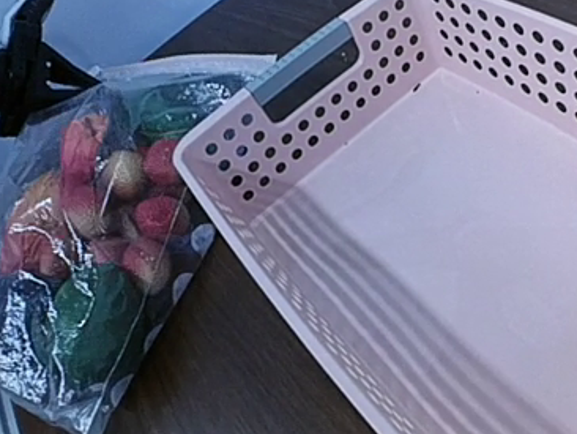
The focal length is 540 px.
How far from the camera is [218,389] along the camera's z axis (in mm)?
315

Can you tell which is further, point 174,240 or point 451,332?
point 174,240

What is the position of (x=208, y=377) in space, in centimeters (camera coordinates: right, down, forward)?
(-5.1, 10.0, 32.2)

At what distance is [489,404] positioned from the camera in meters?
0.237

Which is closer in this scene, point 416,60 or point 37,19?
point 416,60

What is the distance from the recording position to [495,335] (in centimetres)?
25.5

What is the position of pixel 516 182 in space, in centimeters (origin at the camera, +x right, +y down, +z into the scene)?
(13.7, -2.1, 30.1)

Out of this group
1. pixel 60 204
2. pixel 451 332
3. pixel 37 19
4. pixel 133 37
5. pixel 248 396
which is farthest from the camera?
pixel 133 37

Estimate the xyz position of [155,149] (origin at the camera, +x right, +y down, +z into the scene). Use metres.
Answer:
(-0.094, -0.047, 0.367)

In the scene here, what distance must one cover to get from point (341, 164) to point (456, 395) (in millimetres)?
185

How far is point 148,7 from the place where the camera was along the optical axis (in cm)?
65.8

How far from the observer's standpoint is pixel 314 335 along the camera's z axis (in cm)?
21.1

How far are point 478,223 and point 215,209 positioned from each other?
15.0 cm

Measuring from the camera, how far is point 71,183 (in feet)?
1.102

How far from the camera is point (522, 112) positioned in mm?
329

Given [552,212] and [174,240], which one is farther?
[174,240]

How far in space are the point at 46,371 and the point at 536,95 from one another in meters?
0.355

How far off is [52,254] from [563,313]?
1.002ft

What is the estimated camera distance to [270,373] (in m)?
0.305

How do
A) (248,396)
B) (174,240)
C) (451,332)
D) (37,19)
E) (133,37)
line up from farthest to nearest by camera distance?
(133,37) → (37,19) → (174,240) → (248,396) → (451,332)

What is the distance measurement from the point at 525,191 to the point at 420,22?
0.148 metres

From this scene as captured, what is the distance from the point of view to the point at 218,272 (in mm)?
371

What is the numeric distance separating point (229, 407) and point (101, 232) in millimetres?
135
